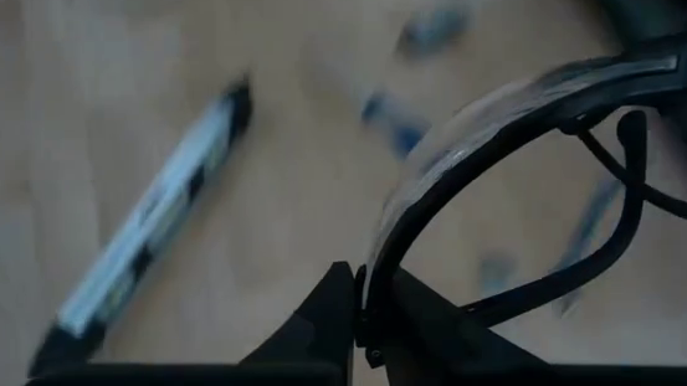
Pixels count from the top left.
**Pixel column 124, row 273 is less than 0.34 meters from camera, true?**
yes

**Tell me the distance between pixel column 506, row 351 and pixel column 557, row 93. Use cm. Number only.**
5

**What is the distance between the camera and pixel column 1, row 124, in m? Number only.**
0.30

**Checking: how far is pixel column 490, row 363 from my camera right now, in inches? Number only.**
2

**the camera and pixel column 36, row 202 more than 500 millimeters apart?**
no

